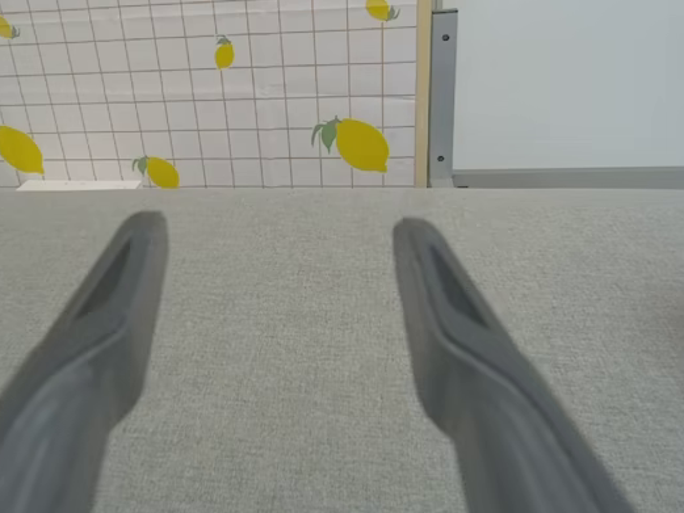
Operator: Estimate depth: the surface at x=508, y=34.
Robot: Around 102.0 cm.
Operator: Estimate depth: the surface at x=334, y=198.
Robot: Around 49.3 cm.
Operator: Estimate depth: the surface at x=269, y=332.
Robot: Around 34.7 cm.
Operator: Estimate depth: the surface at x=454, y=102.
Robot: Around 107.1 cm.
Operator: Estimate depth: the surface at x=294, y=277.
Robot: Around 39.3 cm.
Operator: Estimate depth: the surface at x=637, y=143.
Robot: Around 110.9 cm.
